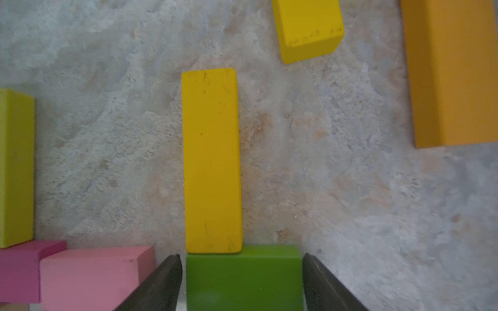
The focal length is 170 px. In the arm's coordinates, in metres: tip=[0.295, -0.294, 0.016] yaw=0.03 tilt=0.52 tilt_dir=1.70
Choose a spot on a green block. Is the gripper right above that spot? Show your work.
Green block: pixel (242, 280)
Where the gripper would land: (242, 261)
Offset right in the picture ~ 0.001 m
Offset up in the picture ~ -0.002 m
Picture right, in the arm's axes = (cos(yaw), sin(yaw)) = (cos(0.03), sin(0.03)) = (1.000, 0.030)
Picture up, in the arm's axes = (-sin(yaw), cos(yaw)) = (-0.030, 1.000)
Move = offset right * picture right + offset up * picture up = 0.001 * (1.000, 0.030) + (-0.002) * (-0.030, 1.000) = (0.001, -0.002) m
New position = tip + move = (0.295, -0.294) + (0.001, -0.002) = (0.296, -0.296) m
Length of the move = sqrt(0.001**2 + (-0.002)**2) = 0.002 m
Lined up (within 0.02 m)? 0.002 < 0.02, so yes
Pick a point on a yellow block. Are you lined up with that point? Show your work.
Yellow block: pixel (213, 161)
Where the gripper would land: (242, 261)
Offset right in the picture ~ -0.014 m
Offset up in the picture ~ 0.051 m
Picture right, in the arm's axes = (cos(yaw), sin(yaw)) = (cos(0.03), sin(0.03)) = (1.000, 0.030)
Picture up, in the arm's axes = (-sin(yaw), cos(yaw)) = (-0.030, 1.000)
Move = offset right * picture right + offset up * picture up = -0.014 * (1.000, 0.030) + 0.051 * (-0.030, 1.000) = (-0.016, 0.051) m
New position = tip + move = (0.295, -0.294) + (-0.016, 0.051) = (0.279, -0.243) m
Length of the move = sqrt((-0.016)**2 + 0.051**2) = 0.053 m
Lined up (within 0.02 m)? 0.053 >= 0.02, so no
